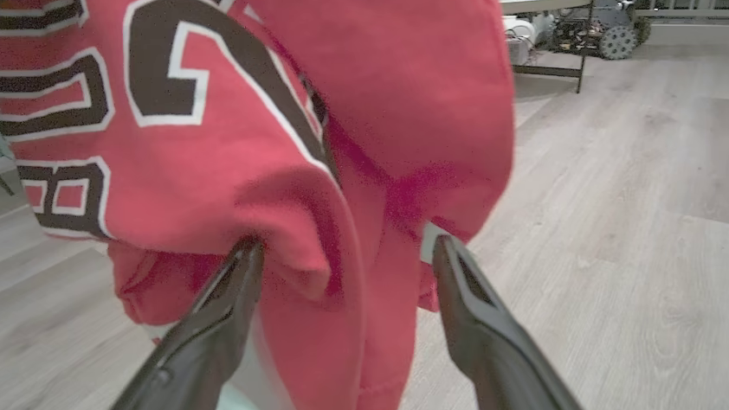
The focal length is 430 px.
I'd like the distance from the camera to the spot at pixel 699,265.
~0.9 metres
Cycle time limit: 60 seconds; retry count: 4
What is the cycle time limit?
60 seconds
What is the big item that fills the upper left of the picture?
a red sports jersey
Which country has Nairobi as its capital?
Kenya
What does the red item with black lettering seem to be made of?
fabric
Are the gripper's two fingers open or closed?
open
